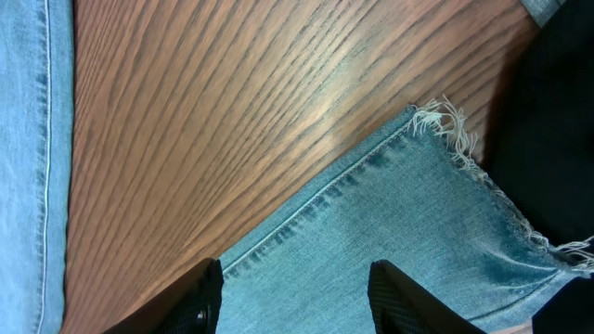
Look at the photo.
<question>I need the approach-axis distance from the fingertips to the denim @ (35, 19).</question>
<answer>16.7 centimeters</answer>
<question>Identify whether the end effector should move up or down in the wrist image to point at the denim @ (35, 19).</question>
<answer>Up</answer>
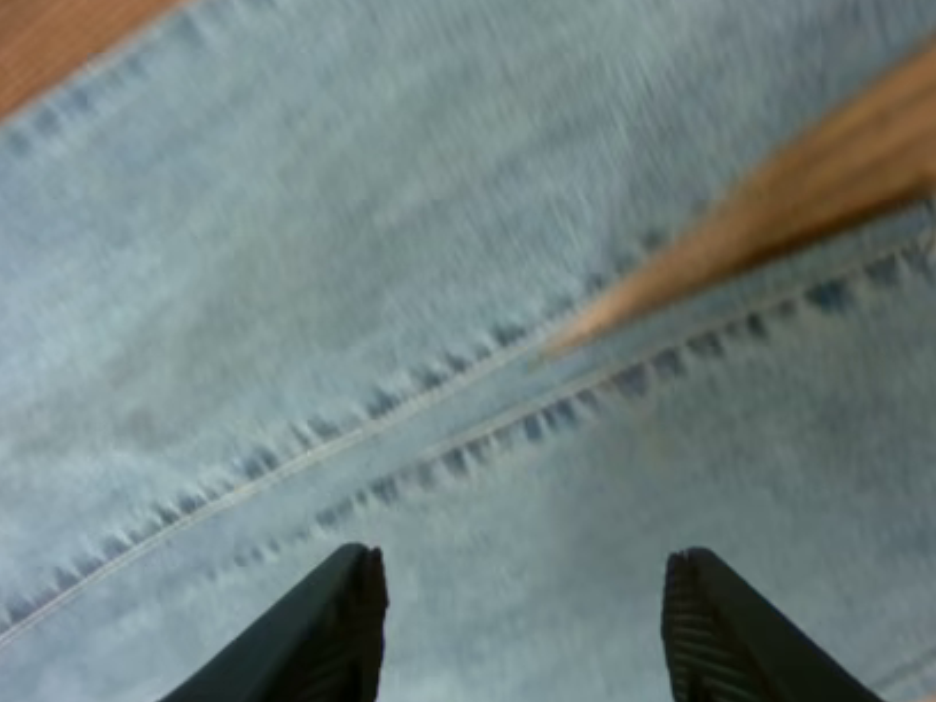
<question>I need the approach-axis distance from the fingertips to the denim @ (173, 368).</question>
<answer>14.7 centimeters</answer>
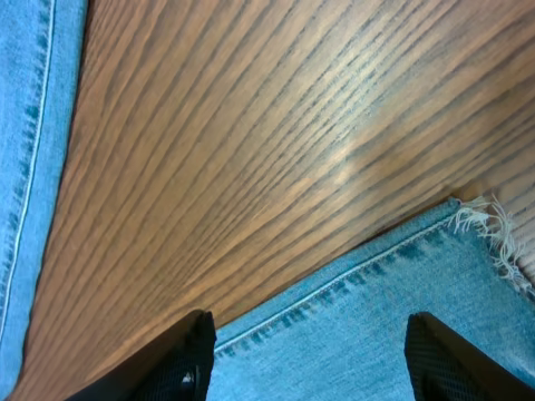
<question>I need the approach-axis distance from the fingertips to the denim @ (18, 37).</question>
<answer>16.6 centimeters</answer>
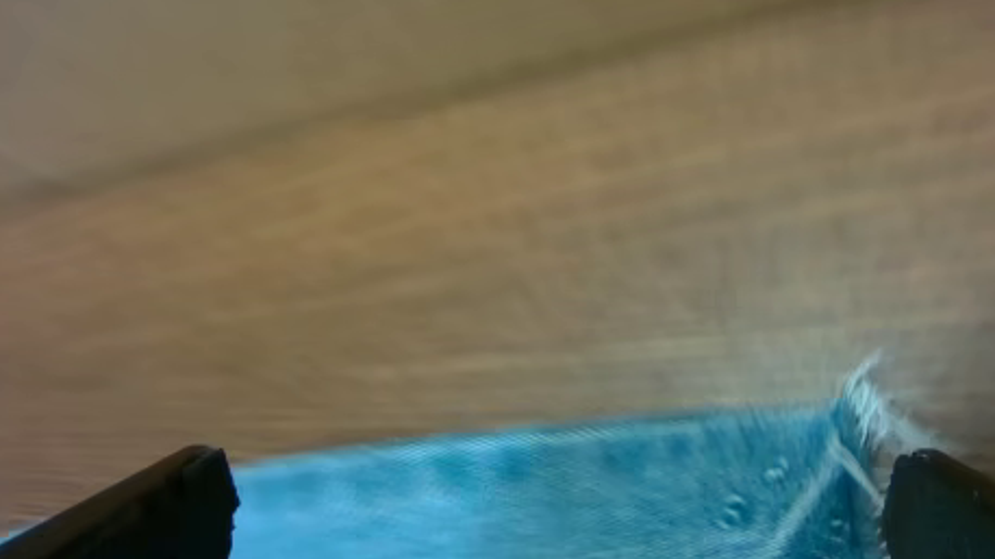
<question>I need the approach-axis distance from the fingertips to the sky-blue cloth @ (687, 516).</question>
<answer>3.9 centimeters</answer>
